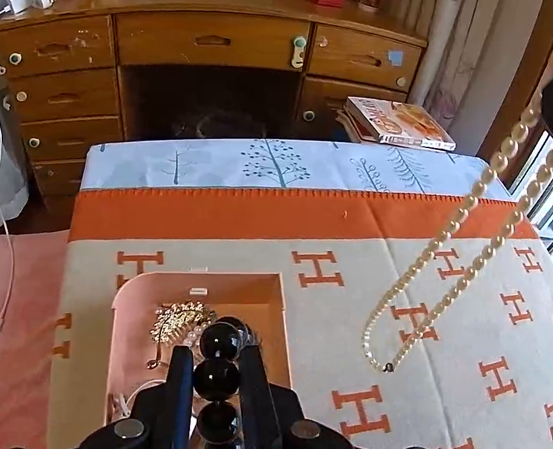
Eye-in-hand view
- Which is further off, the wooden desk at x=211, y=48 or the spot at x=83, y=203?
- the wooden desk at x=211, y=48
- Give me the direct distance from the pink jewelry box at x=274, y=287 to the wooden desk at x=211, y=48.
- approx. 78.3 cm
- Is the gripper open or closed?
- The gripper is partly open, with its two fingers apart.
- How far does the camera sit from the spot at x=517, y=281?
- approx. 42.4 cm
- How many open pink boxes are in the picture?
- One pink box
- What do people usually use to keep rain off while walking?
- An umbrella
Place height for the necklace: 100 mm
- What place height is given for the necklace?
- 100 mm
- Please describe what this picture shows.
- A black gripper is over an open pink box of jewelry on a patterned cloth, with a string of pearls hanging on the right and a wooden desk behind.
